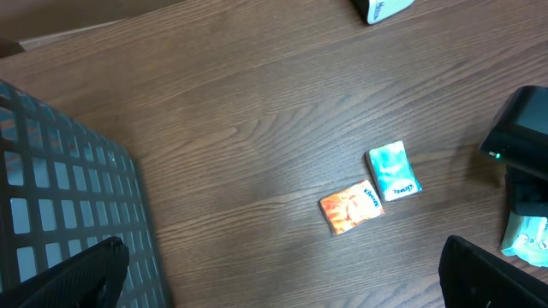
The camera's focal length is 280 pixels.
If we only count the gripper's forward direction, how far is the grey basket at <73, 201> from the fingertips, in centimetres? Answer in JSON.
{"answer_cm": 13.7}
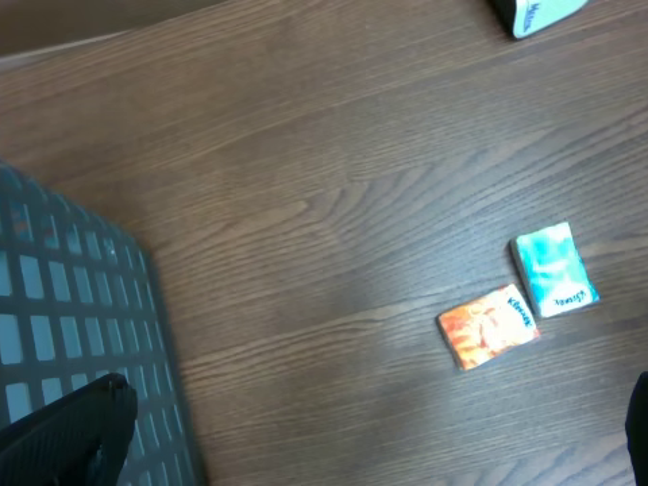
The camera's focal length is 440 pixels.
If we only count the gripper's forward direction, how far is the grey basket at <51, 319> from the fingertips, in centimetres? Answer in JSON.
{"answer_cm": 13.8}
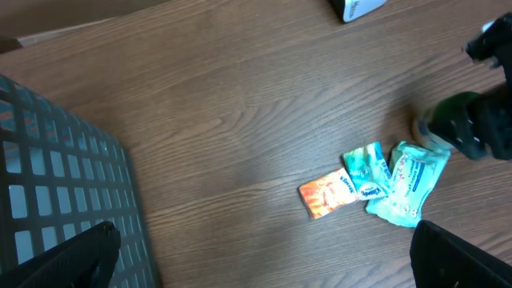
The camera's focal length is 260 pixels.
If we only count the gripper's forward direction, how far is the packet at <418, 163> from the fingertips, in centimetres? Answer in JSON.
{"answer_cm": 25.2}
